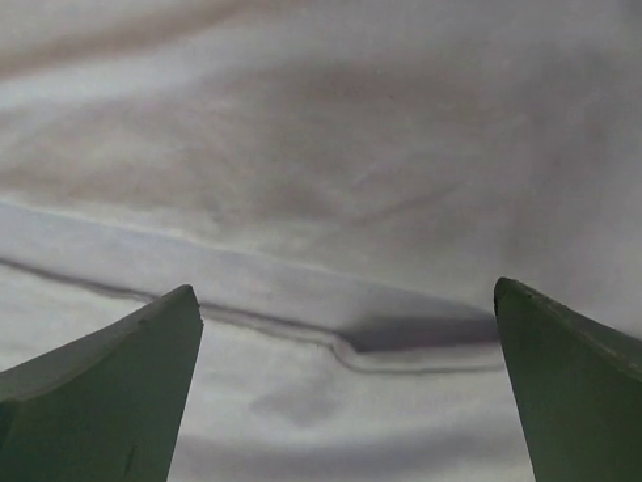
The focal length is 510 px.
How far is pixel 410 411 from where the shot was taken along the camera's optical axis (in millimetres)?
196

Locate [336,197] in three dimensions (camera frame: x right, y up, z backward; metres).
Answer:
(0.005, 0.015, -0.180)

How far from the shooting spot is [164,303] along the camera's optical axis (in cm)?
13.2

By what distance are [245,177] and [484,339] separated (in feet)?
0.34

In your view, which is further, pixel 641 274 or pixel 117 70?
pixel 117 70

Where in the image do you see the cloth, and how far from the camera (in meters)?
[351, 109], 0.169 meters

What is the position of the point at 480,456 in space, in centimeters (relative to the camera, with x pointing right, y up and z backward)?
(6.1, -8.2, -19.2)

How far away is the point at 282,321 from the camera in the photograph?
20.3 cm

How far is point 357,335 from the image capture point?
19.4 cm

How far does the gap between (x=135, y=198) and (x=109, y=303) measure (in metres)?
0.05

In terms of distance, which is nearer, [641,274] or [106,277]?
[641,274]

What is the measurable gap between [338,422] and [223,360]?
5.4cm

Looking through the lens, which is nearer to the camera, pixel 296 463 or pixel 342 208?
pixel 342 208

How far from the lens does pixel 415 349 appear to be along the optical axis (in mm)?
188

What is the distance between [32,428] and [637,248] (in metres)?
0.16

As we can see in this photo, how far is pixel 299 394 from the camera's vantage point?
0.692 feet

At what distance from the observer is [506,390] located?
0.18 metres

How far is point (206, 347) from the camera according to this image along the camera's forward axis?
8.63 inches
